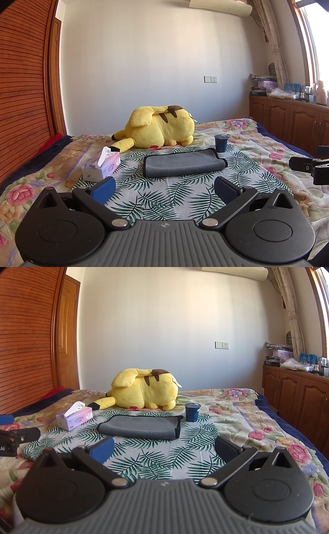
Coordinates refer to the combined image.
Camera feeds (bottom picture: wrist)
Q1. distance from camera to the grey towel seen at (139, 427), in feet? Answer in a sentence.
A1. The depth is 1.8 ft.

Q2. Estimate how far from the lens pixel (144, 359) is. Use feet. Answer in a sentence.
A2. I'd estimate 5.8 ft.

Q3. Which object lies further away from the lens, pixel (172, 504) or pixel (179, 335)? Answer in a sentence.
A3. Pixel (179, 335), it's more distant.

Q4. What is the true 3D distance from pixel (144, 359) to the grey towel seen at (139, 427), in feet? Tell me briefly.
A4. About 4.5 ft, straight-line.

